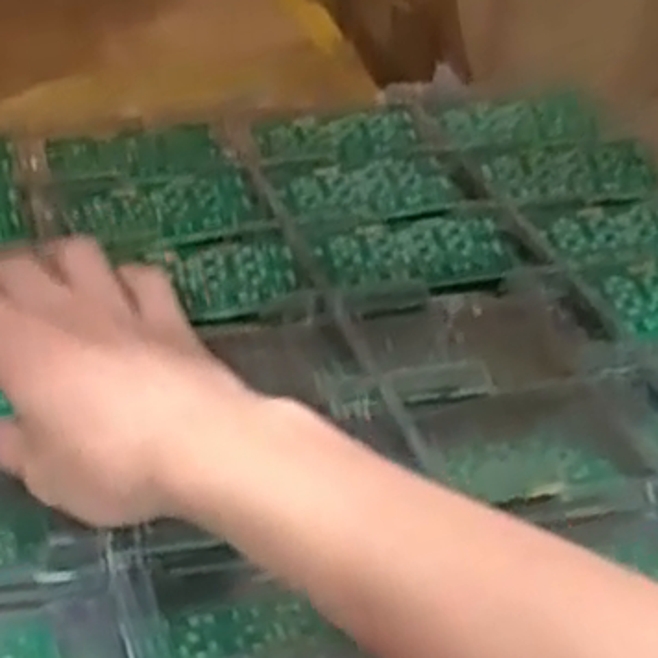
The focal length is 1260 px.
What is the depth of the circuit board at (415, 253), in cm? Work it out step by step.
Endpoints: (322, 270), (509, 242)
Real span ~ 9.2 cm
Span in pixels = sqrt((509 - 322)**2 + (270 - 242)**2) = 189 px
Distance = focal length * real span / span in pixels = 1260 * 9.2 / 189 = 61.3 cm
